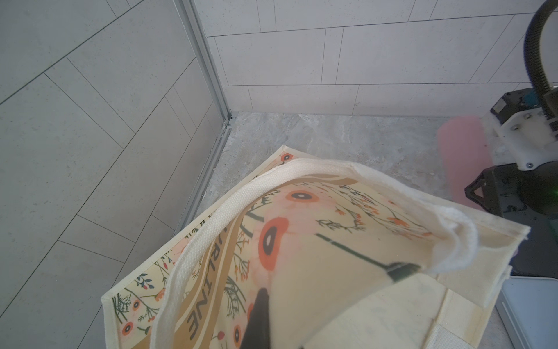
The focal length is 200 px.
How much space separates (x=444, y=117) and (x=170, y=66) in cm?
66.9

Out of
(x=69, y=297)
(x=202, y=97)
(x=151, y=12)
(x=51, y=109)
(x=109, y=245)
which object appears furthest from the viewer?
(x=202, y=97)

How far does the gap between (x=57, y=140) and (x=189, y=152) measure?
257mm

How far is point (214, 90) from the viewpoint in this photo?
0.576 meters

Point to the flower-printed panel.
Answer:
[301,230]

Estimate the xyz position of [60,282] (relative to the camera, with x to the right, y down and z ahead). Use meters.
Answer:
(-0.301, 0.133, 0.276)

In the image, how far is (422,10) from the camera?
374 mm

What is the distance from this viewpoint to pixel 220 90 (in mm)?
588

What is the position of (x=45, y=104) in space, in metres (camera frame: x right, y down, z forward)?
(-0.286, -0.093, 0.245)

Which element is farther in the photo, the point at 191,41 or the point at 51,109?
the point at 191,41

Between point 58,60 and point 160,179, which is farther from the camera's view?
point 160,179

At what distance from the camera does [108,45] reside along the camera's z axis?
1.003ft

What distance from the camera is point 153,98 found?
15.39 inches

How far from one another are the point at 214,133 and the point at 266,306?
1.908ft

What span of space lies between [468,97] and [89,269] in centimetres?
84.1

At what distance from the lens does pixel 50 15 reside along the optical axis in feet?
0.795

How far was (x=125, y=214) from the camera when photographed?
14.12 inches

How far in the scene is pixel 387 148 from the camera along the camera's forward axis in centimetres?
46.7
